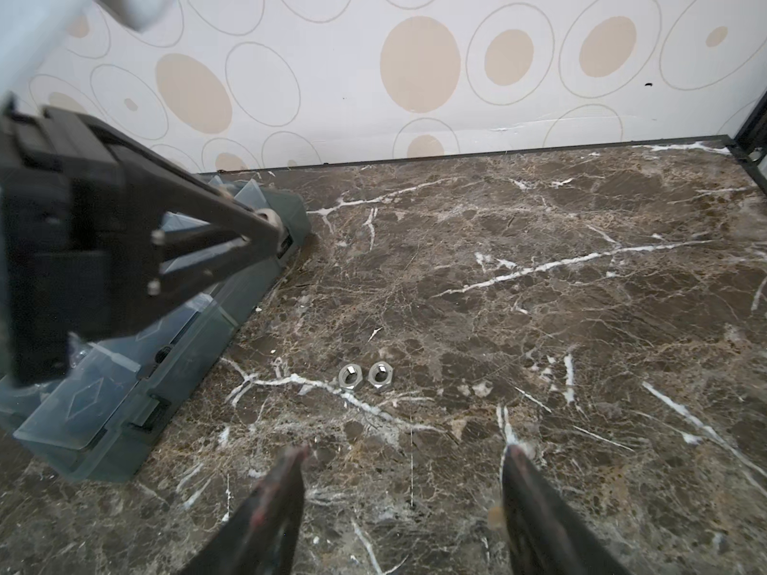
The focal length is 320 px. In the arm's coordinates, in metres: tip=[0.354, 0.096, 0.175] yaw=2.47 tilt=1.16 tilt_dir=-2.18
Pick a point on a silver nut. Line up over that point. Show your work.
Silver nut: at (381, 372)
Where the gripper would land: (437, 526)
Gap right in the image ≈ -0.043 m
Gap up in the image ≈ 0.105 m
Image right, in the arm's axes = (cos(yaw), sin(yaw)) = (cos(2.47), sin(2.47)) = (-0.783, 0.622)
Image up, in the arm's axes = (-sin(yaw), cos(yaw)) = (-0.622, -0.783)
Move = gap right × image right + gap up × image up = -0.043 × (-0.783, 0.622) + 0.105 × (-0.622, -0.783) = (-0.032, -0.109) m
Target = tip + move = (0.354, 0.096) + (-0.032, -0.109) = (0.322, -0.013) m
Length of the move = √((-0.032)² + (-0.109)²) = 0.114 m
Lined up to begin with (within 0.02 m)? 0.114 ≥ 0.02, so no
